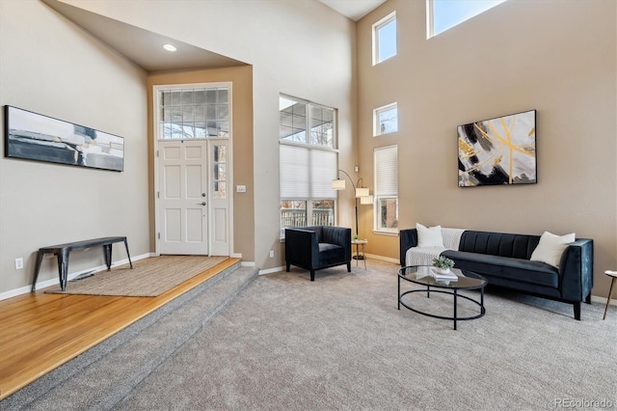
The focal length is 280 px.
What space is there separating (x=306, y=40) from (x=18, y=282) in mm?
5682

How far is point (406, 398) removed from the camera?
68.8 inches

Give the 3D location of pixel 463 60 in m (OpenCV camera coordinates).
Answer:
(2.58, -2.42, 4.60)

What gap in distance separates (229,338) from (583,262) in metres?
3.73

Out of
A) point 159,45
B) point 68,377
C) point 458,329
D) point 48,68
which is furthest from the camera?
point 159,45

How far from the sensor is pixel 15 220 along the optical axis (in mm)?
2896

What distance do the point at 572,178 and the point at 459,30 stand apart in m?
2.95

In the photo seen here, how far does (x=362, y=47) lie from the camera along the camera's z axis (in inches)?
248

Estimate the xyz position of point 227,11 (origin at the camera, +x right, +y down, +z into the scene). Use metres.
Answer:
(-1.30, -3.10, 4.39)

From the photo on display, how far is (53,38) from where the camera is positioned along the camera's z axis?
324cm

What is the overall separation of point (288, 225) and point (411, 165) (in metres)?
2.64

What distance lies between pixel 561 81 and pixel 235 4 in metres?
4.87

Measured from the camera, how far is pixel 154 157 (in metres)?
4.83

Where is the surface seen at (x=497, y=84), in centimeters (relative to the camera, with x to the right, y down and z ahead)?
(288, -184, 419)

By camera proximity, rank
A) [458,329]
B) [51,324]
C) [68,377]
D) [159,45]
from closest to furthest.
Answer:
[68,377], [51,324], [458,329], [159,45]

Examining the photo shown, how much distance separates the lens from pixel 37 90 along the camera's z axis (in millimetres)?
3084

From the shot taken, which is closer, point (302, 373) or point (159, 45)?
point (302, 373)

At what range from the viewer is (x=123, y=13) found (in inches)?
136

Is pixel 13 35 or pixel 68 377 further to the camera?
pixel 13 35

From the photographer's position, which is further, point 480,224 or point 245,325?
point 480,224

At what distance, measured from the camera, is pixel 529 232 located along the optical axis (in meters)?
3.91

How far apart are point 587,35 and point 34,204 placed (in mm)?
6825

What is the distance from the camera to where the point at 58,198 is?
333cm
